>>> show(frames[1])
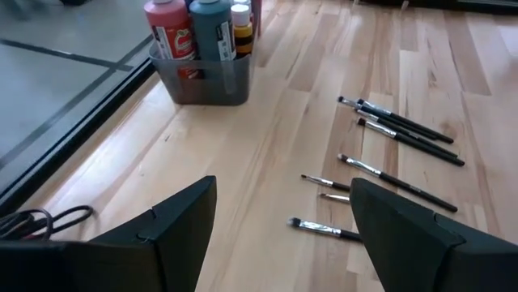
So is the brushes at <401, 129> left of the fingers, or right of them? Right
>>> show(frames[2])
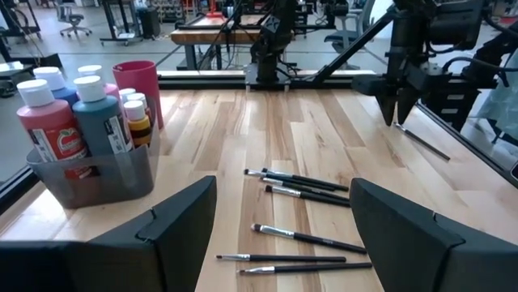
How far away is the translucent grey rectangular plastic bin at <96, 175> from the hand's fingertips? 31.5cm
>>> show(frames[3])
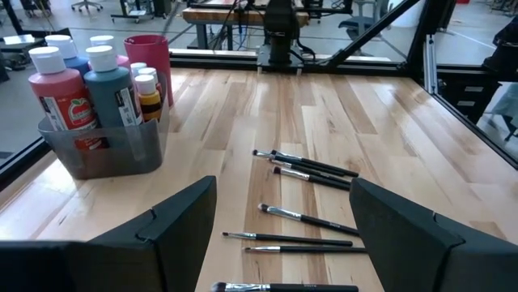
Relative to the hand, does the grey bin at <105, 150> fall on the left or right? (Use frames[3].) Left
